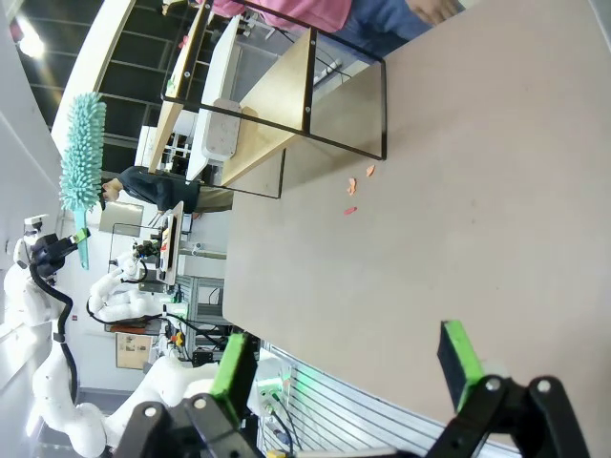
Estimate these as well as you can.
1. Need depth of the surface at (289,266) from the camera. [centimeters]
80.3 cm
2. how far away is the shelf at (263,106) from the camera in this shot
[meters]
0.630 m
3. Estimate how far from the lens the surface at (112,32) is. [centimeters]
391.0 cm
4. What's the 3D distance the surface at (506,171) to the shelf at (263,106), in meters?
0.454 m
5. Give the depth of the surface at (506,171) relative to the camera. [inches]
14.2 in
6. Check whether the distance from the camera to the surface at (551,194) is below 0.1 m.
No
